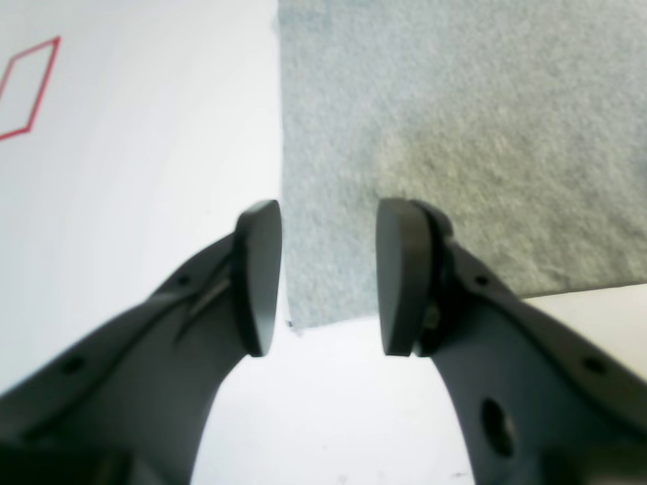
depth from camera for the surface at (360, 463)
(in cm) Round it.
19cm.
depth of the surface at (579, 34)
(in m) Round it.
0.25m.
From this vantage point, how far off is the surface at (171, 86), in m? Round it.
0.38m.
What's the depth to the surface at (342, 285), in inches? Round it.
9in.
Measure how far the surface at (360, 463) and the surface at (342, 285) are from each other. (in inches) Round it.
4in.
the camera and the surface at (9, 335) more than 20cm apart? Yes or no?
Yes.
